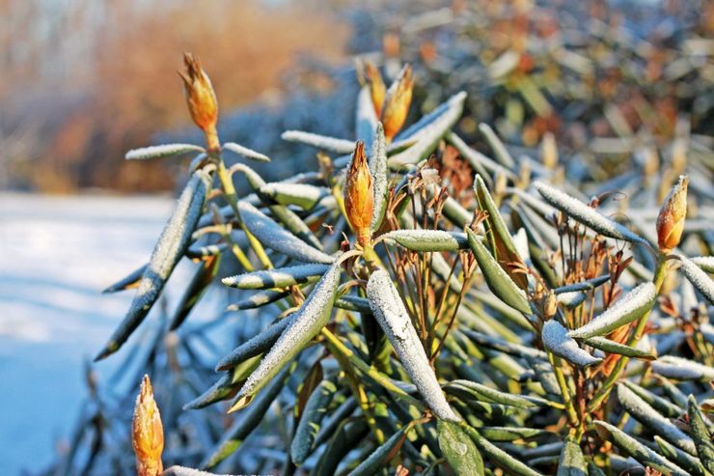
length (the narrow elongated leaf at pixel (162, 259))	4 inches
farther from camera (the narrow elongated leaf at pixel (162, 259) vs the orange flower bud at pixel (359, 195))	the narrow elongated leaf
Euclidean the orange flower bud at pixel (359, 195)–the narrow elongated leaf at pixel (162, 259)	4 inches
